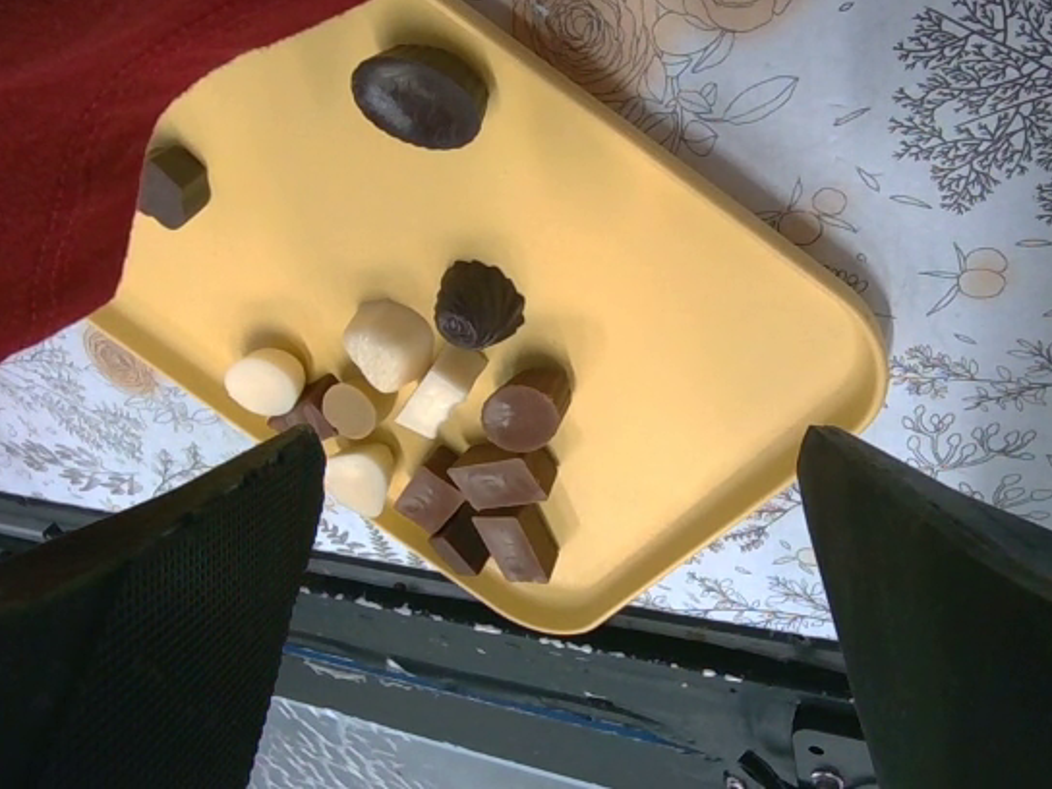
Input: For the longest reach from an image edge to the yellow tray at column 716, row 343, should the arm enter from the left or right edge?
Output: left
Input: After spinning the image a full circle, would the yellow tray at column 716, row 343 lie right or left of centre?
Output: right
